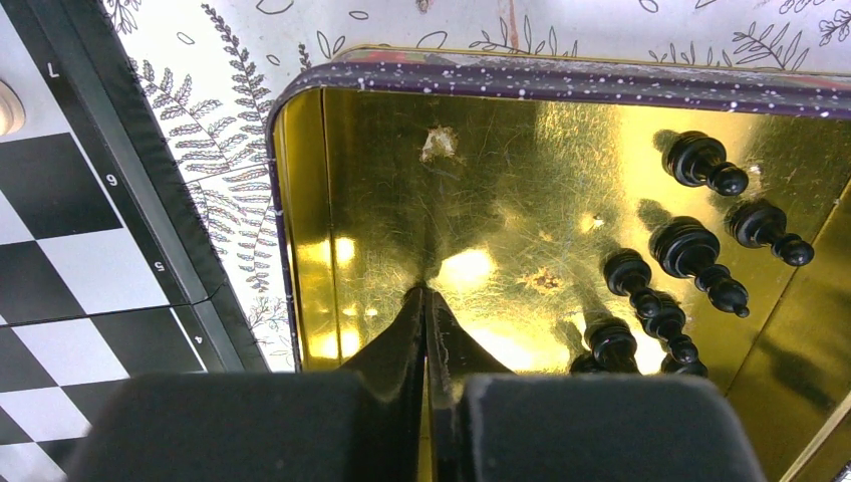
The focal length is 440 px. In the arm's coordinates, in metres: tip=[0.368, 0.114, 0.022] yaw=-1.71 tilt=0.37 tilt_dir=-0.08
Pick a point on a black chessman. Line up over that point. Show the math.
Black chessman: pixel (758, 220)
Going straight down, the gripper lands at: (428, 278)
Gap right in the image: about 0.108 m
Gap up in the image: about 0.027 m
Image right, in the arm's axes = (cos(yaw), sin(yaw)) = (cos(-1.71), sin(-1.71)) = (-0.139, -0.990)
Image up, in the arm's axes = (-sin(yaw), cos(yaw)) = (0.990, -0.139)
Move = gap right * image right + gap up * image up = 0.108 * (-0.139, -0.990) + 0.027 * (0.990, -0.139) = (0.012, -0.111) m
New position = tip + move = (0.368, 0.114) + (0.012, -0.111) = (0.380, 0.003) m
Distance to move = sqrt(0.012^2 + (-0.111)^2) = 0.112 m
Lined up already (within 0.02 m)? 0.112 >= 0.02, so no
